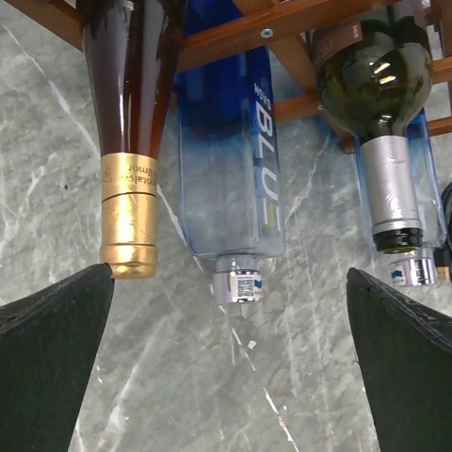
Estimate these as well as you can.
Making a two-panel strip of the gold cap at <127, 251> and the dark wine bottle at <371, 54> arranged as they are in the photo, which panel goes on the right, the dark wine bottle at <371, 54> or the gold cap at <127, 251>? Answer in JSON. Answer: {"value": "the dark wine bottle"}
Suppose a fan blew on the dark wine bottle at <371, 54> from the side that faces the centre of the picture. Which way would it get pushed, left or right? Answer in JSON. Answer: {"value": "right"}
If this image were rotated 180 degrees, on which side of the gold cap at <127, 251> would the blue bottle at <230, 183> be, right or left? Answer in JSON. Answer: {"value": "left"}
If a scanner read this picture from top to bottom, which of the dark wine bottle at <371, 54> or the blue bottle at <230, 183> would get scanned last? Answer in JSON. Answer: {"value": "the blue bottle"}
